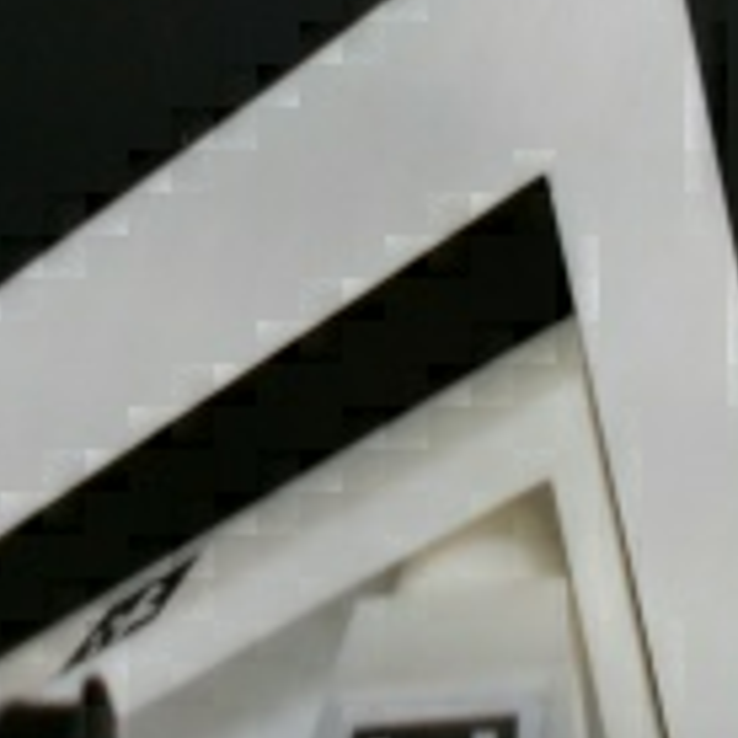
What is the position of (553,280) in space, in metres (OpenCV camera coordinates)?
(0.031, -0.008, 0.139)

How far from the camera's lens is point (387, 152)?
11.4 cm

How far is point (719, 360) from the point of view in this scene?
0.353ft

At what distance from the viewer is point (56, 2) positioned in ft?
0.505

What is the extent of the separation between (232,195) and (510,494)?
0.045 meters

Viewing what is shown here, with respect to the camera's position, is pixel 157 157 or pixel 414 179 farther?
pixel 157 157

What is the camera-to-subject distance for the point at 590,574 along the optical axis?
11.3 cm

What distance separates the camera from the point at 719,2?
0.424 ft

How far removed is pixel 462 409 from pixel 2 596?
9.8 centimetres

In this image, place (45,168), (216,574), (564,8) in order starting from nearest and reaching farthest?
(564,8) → (216,574) → (45,168)

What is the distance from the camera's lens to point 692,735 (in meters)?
0.115

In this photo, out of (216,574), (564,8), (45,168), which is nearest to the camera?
(564,8)

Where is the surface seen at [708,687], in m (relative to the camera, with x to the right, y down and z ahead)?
(0.045, 0.024, 0.113)

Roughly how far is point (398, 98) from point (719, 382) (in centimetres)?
4.7

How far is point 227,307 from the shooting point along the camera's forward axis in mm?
122

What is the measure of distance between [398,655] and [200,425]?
6.0 centimetres

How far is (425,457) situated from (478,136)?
0.087ft

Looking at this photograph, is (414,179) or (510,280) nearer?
(414,179)

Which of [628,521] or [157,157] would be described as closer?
[628,521]

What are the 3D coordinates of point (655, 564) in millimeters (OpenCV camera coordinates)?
(38, 15, 113)

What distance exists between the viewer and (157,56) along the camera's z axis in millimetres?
151

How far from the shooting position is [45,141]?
0.516 feet
